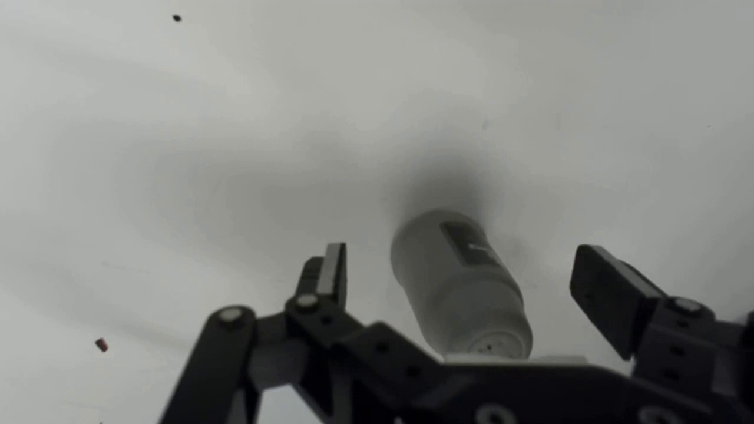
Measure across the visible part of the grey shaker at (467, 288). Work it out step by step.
Physical span ≈ 3.5 cm
Edge pixels: (414, 314), (507, 270)
Span in pixels = √((507 − 414)² + (314 − 270)²) = 103 px
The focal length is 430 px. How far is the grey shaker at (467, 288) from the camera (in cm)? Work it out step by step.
Depth = focal length × physical span ÷ span in pixels = 430 × 3.5 ÷ 103 = 14.6 cm
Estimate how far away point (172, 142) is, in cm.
16.2
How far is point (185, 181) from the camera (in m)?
0.17
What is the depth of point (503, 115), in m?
0.17
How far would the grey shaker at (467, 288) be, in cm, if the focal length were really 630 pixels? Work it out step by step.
Depth = focal length × physical span ÷ span in pixels = 630 × 3.5 ÷ 103 = 21.4 cm
